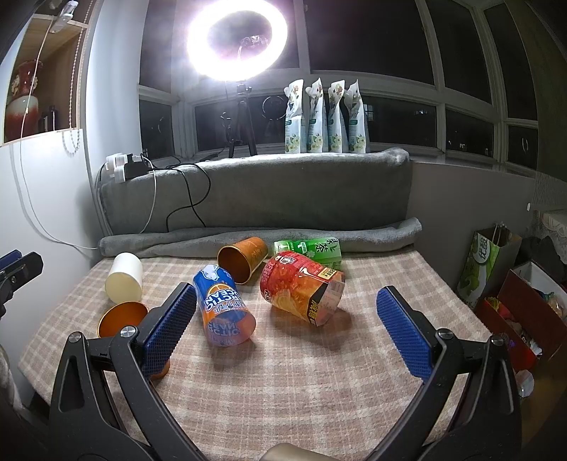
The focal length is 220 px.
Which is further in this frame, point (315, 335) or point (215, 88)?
point (215, 88)

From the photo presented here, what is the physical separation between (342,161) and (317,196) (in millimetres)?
92

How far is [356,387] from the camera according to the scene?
176mm

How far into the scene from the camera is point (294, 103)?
553 millimetres

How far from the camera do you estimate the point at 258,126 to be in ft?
3.769

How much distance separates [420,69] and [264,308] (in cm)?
155.3

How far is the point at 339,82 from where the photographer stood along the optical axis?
1.694 ft

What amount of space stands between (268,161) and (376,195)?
246 millimetres

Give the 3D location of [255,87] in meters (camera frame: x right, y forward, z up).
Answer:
(-0.161, 1.018, 0.743)

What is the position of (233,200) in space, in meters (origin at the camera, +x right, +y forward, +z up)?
(-0.113, 0.468, 0.052)

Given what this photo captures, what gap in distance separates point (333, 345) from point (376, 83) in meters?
1.300

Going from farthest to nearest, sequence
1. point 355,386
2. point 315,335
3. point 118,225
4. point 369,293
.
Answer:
1. point 118,225
2. point 369,293
3. point 315,335
4. point 355,386

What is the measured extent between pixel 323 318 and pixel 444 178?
453mm

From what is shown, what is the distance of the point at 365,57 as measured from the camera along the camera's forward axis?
939 mm

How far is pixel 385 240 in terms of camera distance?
1.364 ft

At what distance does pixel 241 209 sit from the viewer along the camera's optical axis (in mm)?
476

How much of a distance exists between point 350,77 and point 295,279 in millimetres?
1195

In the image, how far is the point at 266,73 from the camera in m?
0.983

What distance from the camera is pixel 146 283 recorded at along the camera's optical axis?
372 mm

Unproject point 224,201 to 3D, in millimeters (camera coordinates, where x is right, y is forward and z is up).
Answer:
(-135, 470, 49)

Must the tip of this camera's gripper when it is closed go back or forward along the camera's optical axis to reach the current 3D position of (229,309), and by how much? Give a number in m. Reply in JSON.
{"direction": "forward", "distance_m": 0.101}

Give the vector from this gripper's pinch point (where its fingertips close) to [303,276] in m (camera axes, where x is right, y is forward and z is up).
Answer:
(0.021, 0.135, -0.028)

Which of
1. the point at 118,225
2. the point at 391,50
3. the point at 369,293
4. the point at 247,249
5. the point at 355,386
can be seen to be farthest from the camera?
the point at 391,50

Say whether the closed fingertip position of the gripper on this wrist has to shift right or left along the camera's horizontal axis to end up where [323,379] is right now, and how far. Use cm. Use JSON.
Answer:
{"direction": "right", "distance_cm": 4.0}

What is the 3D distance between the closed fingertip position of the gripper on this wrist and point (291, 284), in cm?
14.1

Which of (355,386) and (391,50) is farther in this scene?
(391,50)

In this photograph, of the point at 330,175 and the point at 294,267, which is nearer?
the point at 294,267
